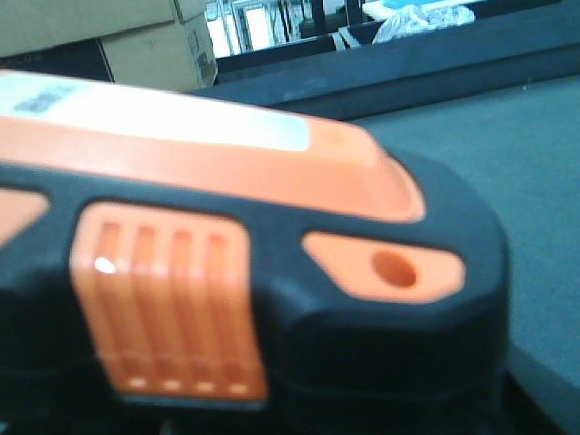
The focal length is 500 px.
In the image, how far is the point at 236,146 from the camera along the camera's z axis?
78mm

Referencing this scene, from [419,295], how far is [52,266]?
0.143 feet

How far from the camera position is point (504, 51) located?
62.8cm

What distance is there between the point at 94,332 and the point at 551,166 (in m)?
0.464

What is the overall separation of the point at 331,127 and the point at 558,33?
648 millimetres

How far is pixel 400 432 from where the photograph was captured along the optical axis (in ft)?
0.218

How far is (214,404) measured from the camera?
0.225 ft

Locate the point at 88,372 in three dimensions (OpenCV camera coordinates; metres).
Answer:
(-0.026, 0.020, 0.066)

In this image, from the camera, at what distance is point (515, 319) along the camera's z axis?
29.6cm

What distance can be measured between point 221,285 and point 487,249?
36 mm

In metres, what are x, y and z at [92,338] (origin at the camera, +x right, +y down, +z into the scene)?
(-0.025, 0.015, 0.064)

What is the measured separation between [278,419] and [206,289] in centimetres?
2.1

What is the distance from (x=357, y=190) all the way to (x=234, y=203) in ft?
0.064

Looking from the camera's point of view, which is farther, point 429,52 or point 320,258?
point 429,52

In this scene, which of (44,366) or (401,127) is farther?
(401,127)

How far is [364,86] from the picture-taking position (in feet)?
2.147

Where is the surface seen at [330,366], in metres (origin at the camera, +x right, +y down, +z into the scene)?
(0.005, 0.018, 0.061)

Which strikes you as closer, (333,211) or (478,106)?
(333,211)

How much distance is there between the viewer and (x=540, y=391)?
7.8 cm

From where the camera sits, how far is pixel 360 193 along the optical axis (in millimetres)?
77

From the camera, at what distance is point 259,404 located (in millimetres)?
68
